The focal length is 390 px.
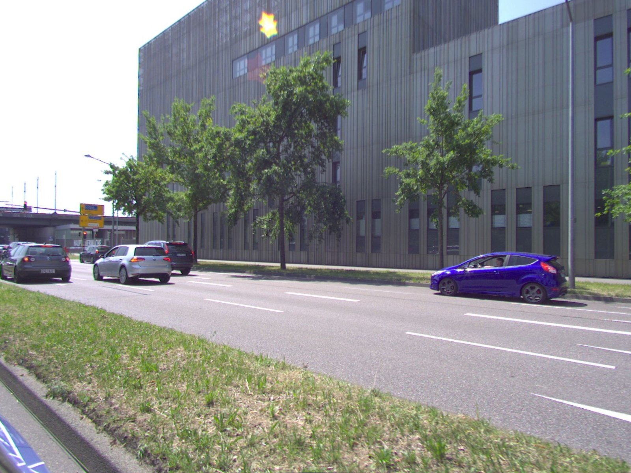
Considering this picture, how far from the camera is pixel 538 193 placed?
20679 millimetres

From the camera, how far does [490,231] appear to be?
73.0ft

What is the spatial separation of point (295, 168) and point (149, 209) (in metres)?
17.8

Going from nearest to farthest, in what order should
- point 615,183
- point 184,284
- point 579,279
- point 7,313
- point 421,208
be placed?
1. point 7,313
2. point 579,279
3. point 184,284
4. point 615,183
5. point 421,208

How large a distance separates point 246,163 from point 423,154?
12.0 metres

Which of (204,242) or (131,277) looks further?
(204,242)

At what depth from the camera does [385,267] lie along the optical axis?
26700 millimetres

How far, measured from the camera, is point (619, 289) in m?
13.5

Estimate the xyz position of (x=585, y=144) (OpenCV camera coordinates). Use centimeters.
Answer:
(1328, -441, 1934)

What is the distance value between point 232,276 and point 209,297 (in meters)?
11.1

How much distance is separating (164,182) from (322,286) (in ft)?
66.5

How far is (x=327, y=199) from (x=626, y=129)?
47.8ft

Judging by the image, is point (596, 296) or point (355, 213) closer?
point (596, 296)

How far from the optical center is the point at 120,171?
33373 mm

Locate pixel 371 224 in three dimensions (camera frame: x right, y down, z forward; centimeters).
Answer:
(394, -81, 2758)

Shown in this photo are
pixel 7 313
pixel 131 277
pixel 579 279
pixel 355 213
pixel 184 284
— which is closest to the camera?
pixel 7 313

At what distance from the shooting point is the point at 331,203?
828 inches

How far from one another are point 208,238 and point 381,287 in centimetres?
2856

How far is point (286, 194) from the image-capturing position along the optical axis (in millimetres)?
22974

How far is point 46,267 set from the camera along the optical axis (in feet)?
46.2

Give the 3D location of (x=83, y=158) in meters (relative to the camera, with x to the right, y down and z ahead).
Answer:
(-22.82, -7.51, 38.79)

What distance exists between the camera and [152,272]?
47.1 feet

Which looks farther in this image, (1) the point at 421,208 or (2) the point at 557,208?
(1) the point at 421,208
